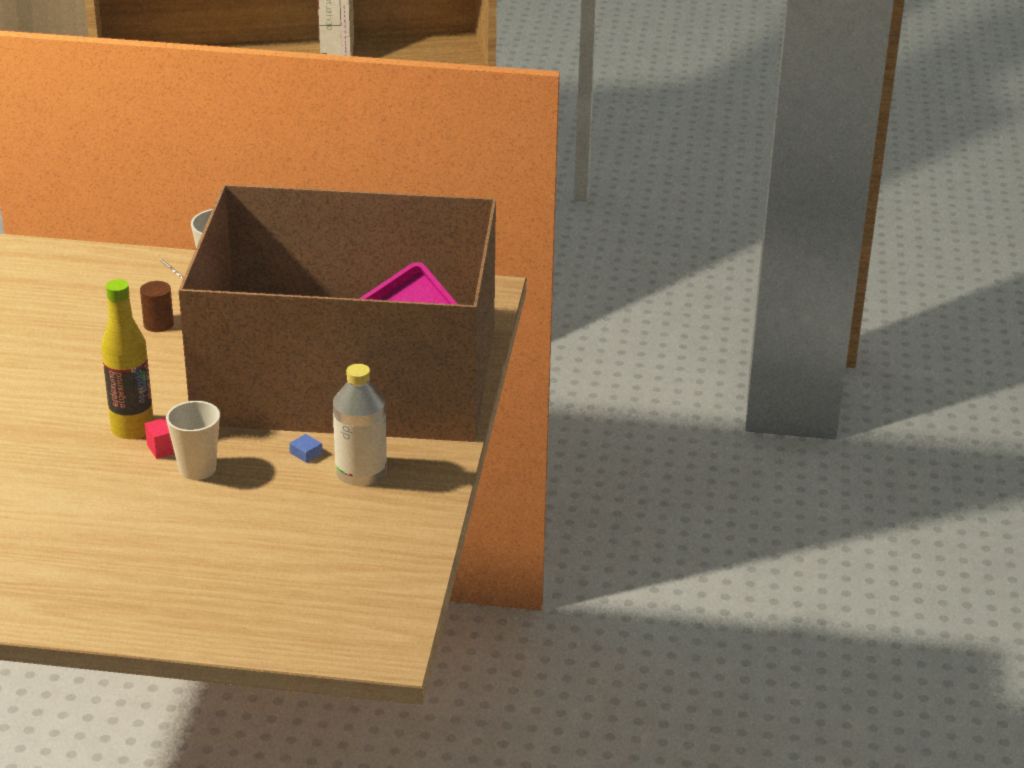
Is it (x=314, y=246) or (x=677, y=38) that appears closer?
(x=314, y=246)

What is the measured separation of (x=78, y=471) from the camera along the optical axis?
2706 mm

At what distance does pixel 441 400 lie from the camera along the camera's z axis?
2743 millimetres

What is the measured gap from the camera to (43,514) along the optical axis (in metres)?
2.63

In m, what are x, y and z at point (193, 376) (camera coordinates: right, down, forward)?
(-0.438, -0.010, 2.754)

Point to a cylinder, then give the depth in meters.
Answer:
(157, 306), 2.973 meters

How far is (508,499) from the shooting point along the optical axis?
376.6cm

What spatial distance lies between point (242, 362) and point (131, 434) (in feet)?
0.62

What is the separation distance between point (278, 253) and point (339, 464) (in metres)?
0.44

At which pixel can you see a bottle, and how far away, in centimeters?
[360, 430], 263.8 centimeters

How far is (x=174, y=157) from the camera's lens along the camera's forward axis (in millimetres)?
3453

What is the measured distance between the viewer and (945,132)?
5.65 meters

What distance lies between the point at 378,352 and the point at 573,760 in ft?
3.79

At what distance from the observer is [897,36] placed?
4172mm

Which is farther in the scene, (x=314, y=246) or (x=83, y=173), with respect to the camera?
(x=83, y=173)

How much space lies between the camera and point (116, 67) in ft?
11.06

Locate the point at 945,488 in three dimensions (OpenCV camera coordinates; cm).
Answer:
(92.1, 22.2, 425.8)

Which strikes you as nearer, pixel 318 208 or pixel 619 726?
pixel 318 208

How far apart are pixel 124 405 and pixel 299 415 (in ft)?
0.78
